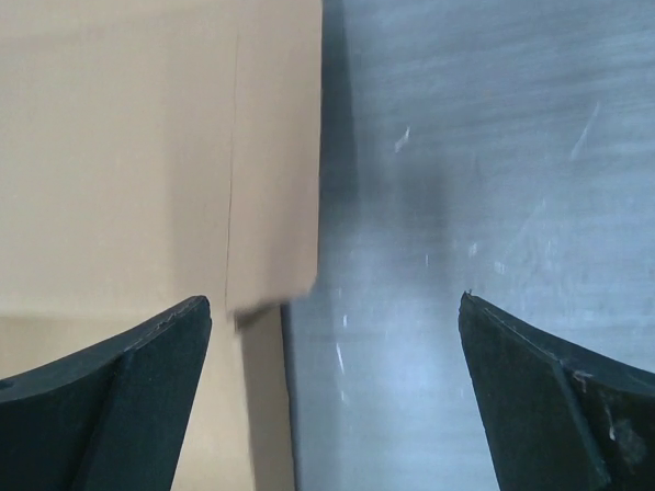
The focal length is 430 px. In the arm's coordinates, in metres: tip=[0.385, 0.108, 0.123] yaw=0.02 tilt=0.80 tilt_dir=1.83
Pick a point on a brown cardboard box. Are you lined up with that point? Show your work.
Brown cardboard box: pixel (156, 106)
Where the gripper would land, going straight down: (377, 263)
Gap right in the picture ≈ -0.118 m
Gap up in the picture ≈ 0.089 m
Picture right, in the arm's axes = (cos(yaw), sin(yaw)) = (cos(0.02), sin(0.02)) = (1.000, 0.020)
Picture up, in the arm's axes = (-sin(yaw), cos(yaw)) = (-0.020, 1.000)
Move = gap right × picture right + gap up × picture up = -0.118 × (1.000, 0.020) + 0.089 × (-0.020, 1.000) = (-0.120, 0.087) m
Target = tip + move = (0.385, 0.108) + (-0.120, 0.087) = (0.265, 0.195) m
Length of the move = √((-0.120)² + 0.087²) = 0.148 m
Lined up (within 0.02 m)? 0.148 ≥ 0.02, so no
